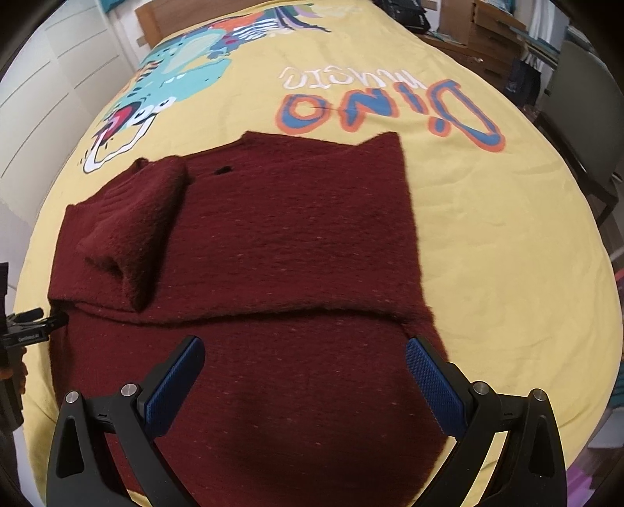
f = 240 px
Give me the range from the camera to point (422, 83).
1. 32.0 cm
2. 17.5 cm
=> 1.
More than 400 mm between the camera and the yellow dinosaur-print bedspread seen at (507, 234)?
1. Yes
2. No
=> 2.
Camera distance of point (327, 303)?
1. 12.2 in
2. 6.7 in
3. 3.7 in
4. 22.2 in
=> 2.
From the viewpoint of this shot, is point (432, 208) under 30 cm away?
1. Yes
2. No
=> 1.
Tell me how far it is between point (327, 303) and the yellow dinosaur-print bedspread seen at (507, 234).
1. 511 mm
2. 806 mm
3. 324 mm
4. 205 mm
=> 4.
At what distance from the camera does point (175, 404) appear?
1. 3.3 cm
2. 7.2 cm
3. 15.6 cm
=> 2.
